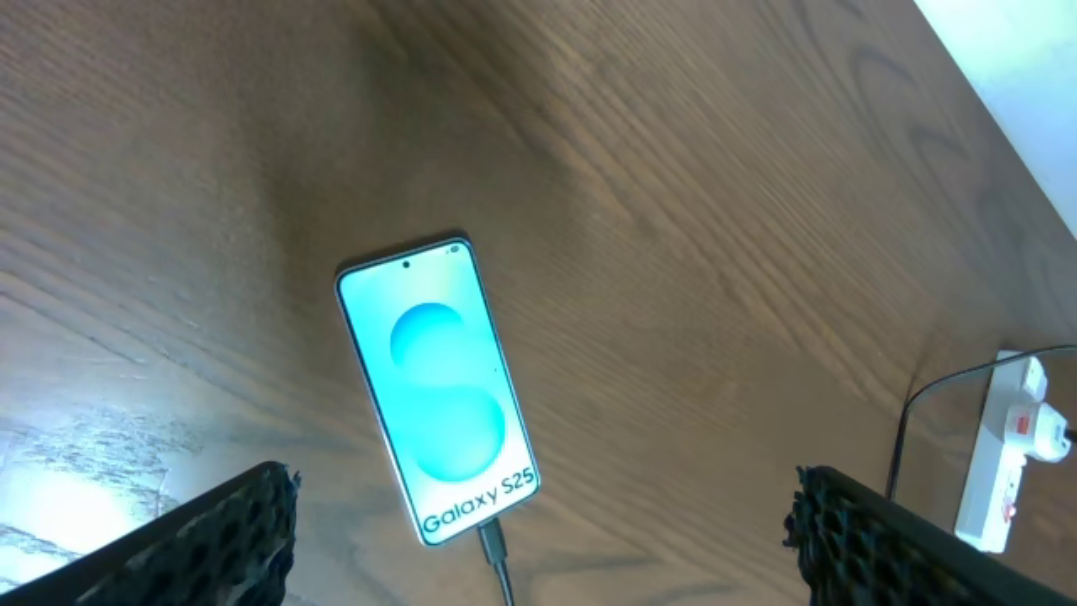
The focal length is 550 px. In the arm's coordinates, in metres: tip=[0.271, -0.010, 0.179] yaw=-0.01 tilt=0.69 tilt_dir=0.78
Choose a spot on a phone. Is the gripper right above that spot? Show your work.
Phone: at (409, 293)
Where the gripper would land: (339, 377)
Offset right in the picture ≈ 0.031 m
Offset up in the picture ≈ 0.040 m
Picture right, in the arm's axes = (cos(yaw), sin(yaw)) = (cos(-0.01), sin(-0.01)) = (1.000, -0.010)
Picture up, in the arm's axes = (-sin(yaw), cos(yaw)) = (0.010, 1.000)
Move = offset right × picture right + offset up × picture up = 0.031 × (1.000, -0.010) + 0.040 × (0.010, 1.000) = (0.031, 0.040) m
Goal = tip + move = (0.271, -0.010) + (0.031, 0.040) = (0.302, 0.030) m
Distance to move = √(0.031² + 0.040²) = 0.051 m
Lined up (within 0.02 m)? 0.051 ≥ 0.02, so no
